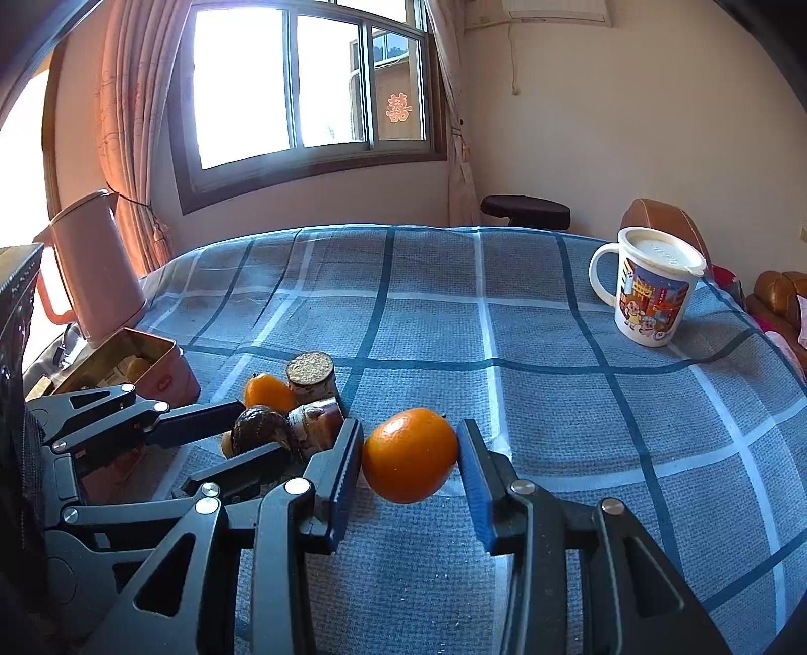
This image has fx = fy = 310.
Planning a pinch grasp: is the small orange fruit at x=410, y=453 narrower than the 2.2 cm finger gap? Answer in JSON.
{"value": false}
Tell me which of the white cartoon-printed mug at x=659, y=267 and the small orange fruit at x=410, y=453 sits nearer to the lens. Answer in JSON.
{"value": "small orange fruit"}
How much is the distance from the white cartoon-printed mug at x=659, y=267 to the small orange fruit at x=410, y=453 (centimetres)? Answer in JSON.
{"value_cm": 25.0}
